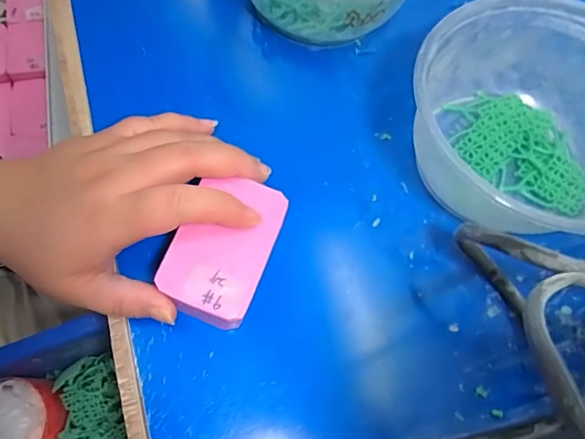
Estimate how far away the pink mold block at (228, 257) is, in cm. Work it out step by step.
Edge pixels: (250, 180), (191, 315)
Actual span ~ 7.6 cm
Apparent span = sqrt((250 - 191)**2 + (315 - 180)**2) = 147 px
Focal length ~ 460 px
Depth = focal length * actual span / apparent span = 460 * 7.6 / 147 = 23.8 cm
